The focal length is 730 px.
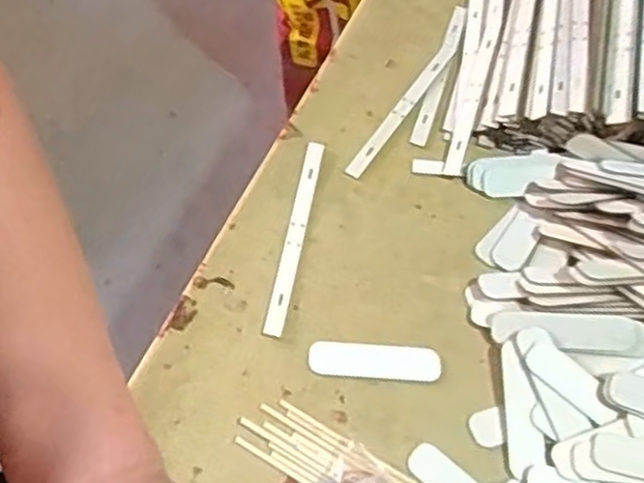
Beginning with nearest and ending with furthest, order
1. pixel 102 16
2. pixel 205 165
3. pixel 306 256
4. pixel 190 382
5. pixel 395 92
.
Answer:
pixel 190 382 → pixel 306 256 → pixel 395 92 → pixel 205 165 → pixel 102 16

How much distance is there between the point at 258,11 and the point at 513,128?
1.149 meters

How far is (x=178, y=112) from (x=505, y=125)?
1054 millimetres

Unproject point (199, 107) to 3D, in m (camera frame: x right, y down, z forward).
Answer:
(-0.272, -0.298, 1.606)

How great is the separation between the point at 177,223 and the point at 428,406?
955mm

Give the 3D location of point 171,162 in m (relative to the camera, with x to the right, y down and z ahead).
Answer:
(-0.318, -0.167, 1.526)

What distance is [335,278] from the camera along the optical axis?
0.630 meters

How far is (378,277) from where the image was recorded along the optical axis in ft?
2.082

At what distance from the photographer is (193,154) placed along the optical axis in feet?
5.055

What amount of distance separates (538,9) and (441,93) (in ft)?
0.399

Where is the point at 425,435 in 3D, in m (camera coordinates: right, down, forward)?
(0.077, 0.146, 0.569)

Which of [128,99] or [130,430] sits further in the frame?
[128,99]

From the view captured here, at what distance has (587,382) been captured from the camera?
576 mm

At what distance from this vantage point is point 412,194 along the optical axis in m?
0.679

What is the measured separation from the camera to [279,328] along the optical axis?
600 mm

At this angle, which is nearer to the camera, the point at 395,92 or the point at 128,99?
the point at 395,92

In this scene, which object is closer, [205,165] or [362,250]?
[362,250]

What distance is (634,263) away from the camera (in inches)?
24.09

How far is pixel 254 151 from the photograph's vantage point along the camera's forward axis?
61.00 inches

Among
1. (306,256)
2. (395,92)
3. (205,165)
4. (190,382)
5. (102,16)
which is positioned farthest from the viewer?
(102,16)

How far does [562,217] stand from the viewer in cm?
65.2

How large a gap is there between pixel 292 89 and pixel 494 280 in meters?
0.874

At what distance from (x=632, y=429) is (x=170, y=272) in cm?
99.5
